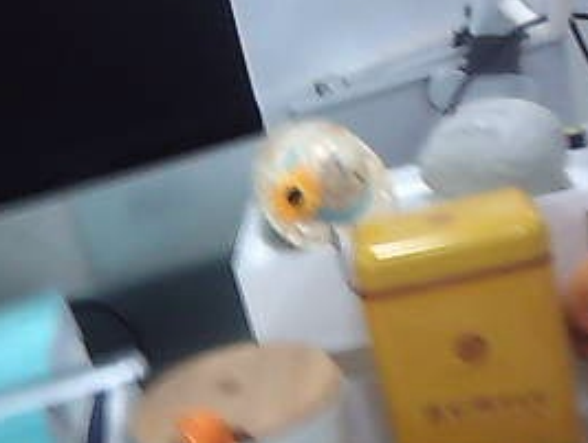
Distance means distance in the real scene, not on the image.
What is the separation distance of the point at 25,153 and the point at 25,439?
5.40 inches

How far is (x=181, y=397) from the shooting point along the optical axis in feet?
1.544

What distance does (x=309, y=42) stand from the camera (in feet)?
2.183

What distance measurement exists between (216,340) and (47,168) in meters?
0.241

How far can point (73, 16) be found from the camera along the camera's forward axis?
0.460m

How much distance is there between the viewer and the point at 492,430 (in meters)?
0.451

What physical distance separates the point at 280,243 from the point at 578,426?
0.548 ft

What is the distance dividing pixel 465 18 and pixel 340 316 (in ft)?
0.704

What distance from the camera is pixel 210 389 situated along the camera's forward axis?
1.548 feet

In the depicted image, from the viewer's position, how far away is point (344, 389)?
1.499 ft

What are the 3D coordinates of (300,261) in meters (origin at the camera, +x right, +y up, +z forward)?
(0.003, -0.020, 0.497)

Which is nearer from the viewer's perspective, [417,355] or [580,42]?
[417,355]

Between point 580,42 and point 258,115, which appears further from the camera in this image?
point 580,42

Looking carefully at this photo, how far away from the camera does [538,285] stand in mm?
433

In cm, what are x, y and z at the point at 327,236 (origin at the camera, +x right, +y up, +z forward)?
(1.6, -0.8, 50.2)

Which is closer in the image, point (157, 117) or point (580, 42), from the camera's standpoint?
point (157, 117)

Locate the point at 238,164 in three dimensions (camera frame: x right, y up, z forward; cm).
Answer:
(-3.6, 3.7, 66.2)

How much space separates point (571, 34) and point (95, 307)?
343 millimetres

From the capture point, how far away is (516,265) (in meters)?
0.430

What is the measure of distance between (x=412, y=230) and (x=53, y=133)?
0.175 m

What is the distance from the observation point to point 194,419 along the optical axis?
16.51 inches
